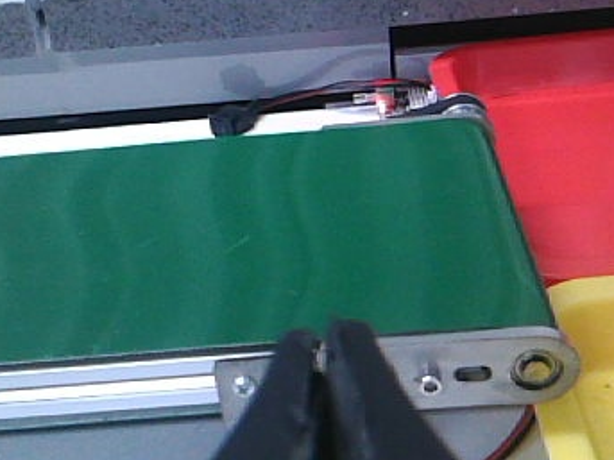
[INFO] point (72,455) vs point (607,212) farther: Point (607,212)
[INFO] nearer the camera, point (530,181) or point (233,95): Point (530,181)
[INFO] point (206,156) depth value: 15.8 inches
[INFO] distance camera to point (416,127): 15.9 inches
